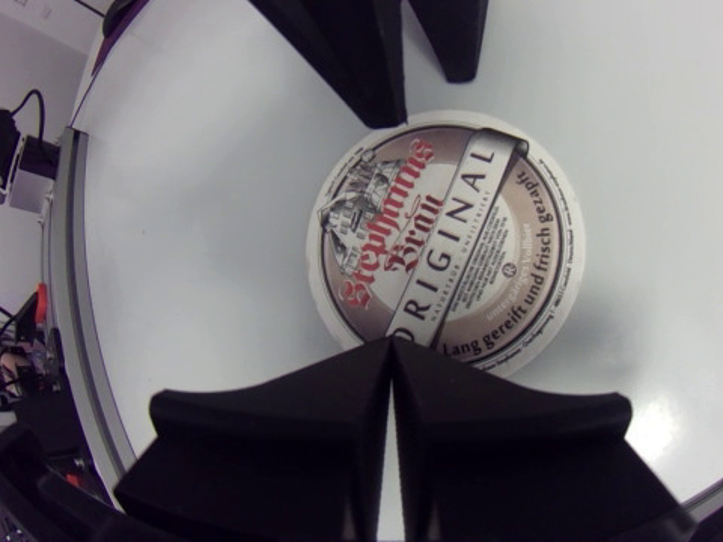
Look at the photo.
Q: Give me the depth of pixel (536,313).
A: 10.3cm.
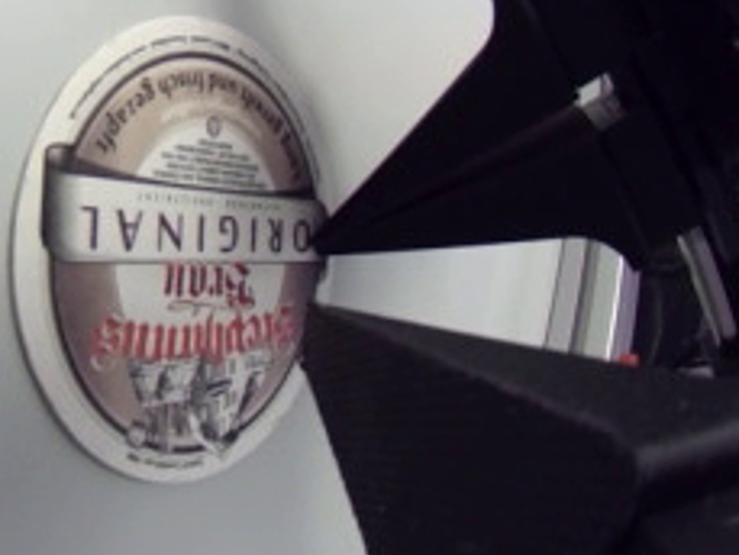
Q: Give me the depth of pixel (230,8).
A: 15.4cm.
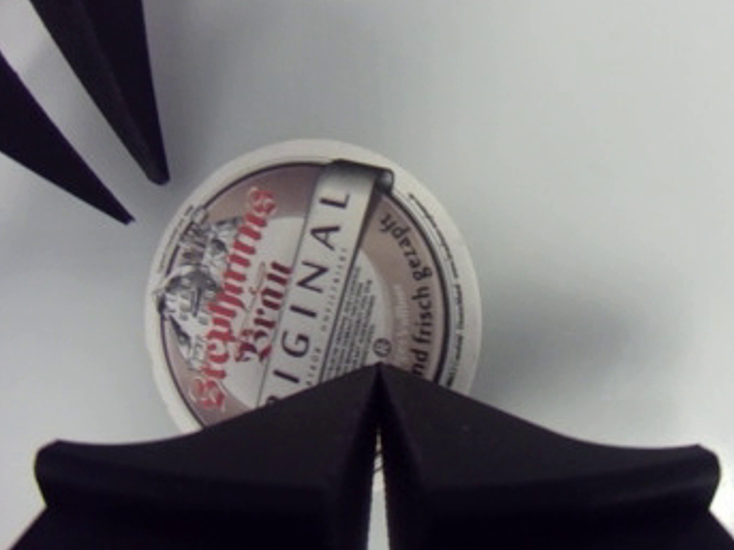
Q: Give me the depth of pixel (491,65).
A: 12.7cm.
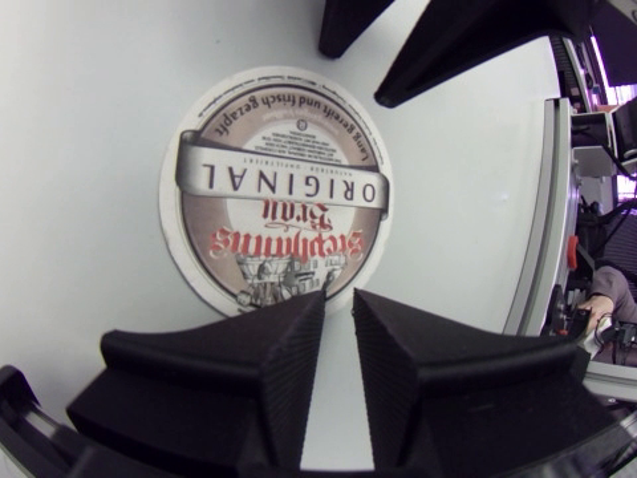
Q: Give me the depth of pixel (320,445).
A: 13.4cm.
